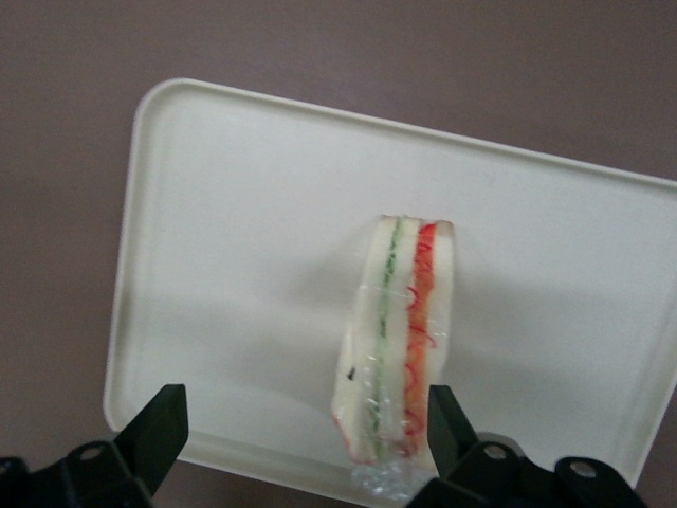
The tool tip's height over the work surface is 12.2 centimeters.
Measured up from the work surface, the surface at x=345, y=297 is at 0.0 centimeters.
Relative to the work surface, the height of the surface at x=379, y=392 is 7.6 centimeters.
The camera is 27.3 centimeters above the work surface.
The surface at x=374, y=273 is 6.2 centimeters above the work surface.
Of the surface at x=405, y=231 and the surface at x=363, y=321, the surface at x=363, y=321 is higher.
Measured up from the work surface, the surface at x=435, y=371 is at 7.2 centimeters.
